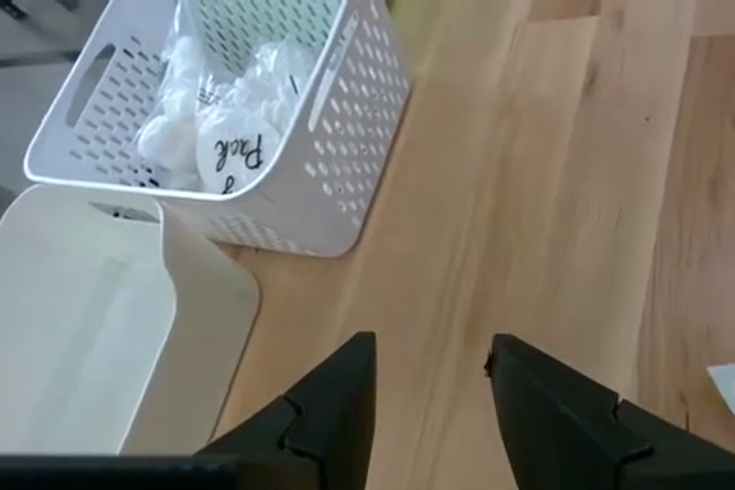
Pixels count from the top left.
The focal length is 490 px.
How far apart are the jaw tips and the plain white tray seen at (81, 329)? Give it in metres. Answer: about 0.296 metres
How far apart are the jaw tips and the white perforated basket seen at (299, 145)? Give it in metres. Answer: about 0.126 metres
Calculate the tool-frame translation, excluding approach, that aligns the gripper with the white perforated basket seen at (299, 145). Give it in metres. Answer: 0.047 metres to the left, 0.038 metres up
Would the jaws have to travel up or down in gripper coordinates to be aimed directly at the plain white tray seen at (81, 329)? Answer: down
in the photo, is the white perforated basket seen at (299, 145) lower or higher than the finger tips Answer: higher
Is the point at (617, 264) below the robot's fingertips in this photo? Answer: no
